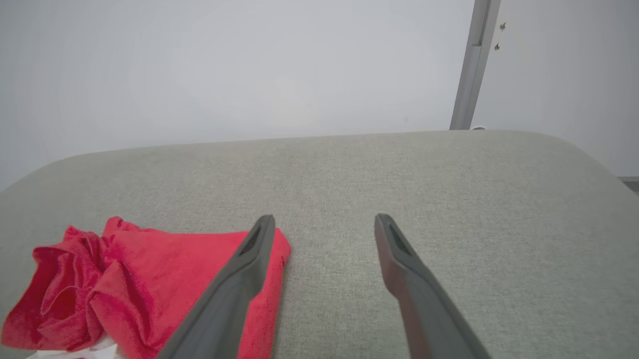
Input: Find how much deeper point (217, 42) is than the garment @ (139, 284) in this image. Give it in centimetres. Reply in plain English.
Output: 33.6 centimeters.
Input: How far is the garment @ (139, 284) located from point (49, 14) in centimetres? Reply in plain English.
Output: 69.6 centimeters
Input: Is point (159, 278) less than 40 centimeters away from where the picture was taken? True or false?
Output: true
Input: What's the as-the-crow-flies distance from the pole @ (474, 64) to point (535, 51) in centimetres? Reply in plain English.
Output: Looks like 12.1 centimeters.
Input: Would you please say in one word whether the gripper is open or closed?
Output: Open
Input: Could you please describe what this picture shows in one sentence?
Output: Two dark gripper fingers reach over a grey-green surface with a bright red cloth at the lower left, and there is a pale wall with a grey vertical post behind it.
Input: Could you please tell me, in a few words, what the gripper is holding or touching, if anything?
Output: Nothing that can be seen
